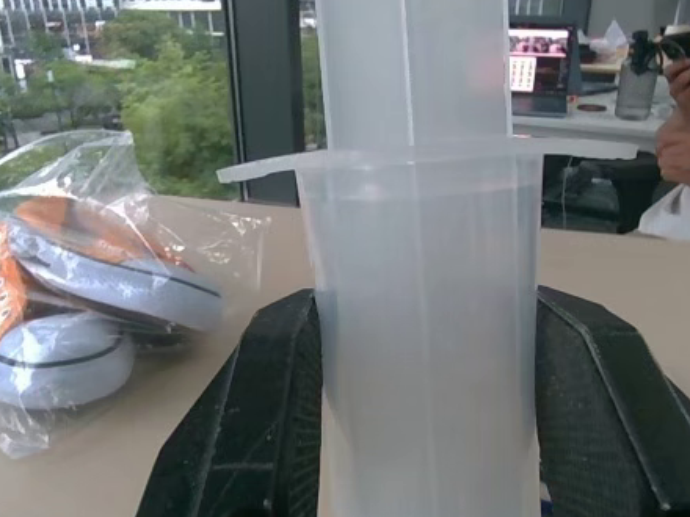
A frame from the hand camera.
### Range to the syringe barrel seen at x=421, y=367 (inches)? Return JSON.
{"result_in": 3.5}

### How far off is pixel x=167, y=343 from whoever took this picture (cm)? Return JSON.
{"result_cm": 41.1}

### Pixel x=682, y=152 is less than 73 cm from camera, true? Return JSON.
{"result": false}

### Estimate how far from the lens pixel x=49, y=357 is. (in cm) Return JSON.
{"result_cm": 36.6}

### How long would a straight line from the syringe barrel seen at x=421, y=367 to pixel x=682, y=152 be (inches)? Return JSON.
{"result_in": 39.4}

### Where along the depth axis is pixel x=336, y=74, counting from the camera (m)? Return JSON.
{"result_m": 0.092}

